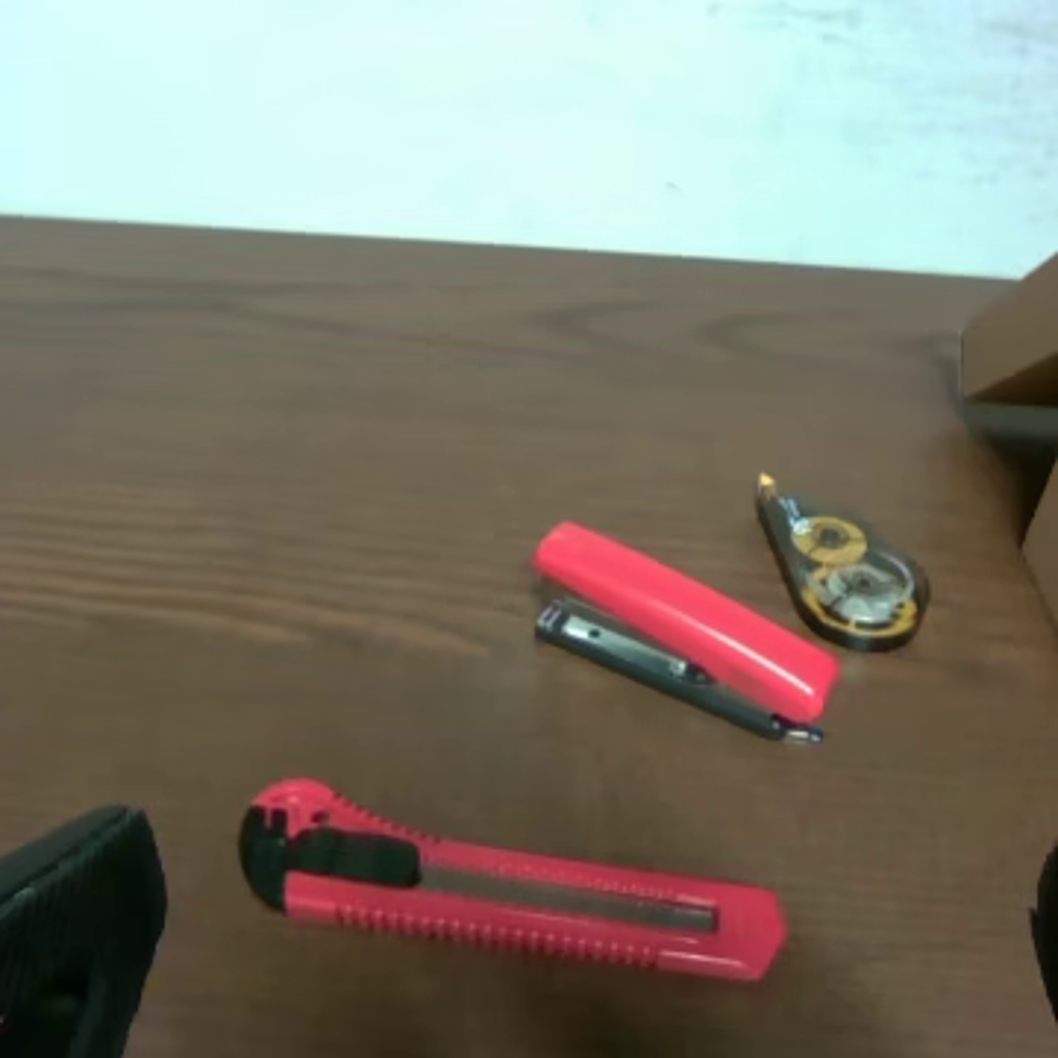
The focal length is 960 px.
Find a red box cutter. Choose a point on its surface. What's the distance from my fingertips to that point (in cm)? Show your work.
Where the fingertips would meet: at (585, 869), depth: about 9.5 cm
Red box cutter: at (342, 868), depth: about 24.6 cm
Ahead = object depth - fingertip depth = 24.6 - 9.5 = 15.1 cm
Right of the fingertips: about -6.5 cm
Down from the fingertips: about 5.3 cm
Distance = sqrt(ahead^2 + right^2 + down^2) = sqrt(15.1^2 + (-6.5)^2 + 5.3^2) = 17.3 cm
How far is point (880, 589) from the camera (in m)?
0.344
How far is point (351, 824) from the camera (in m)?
0.259
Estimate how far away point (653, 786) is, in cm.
28.7
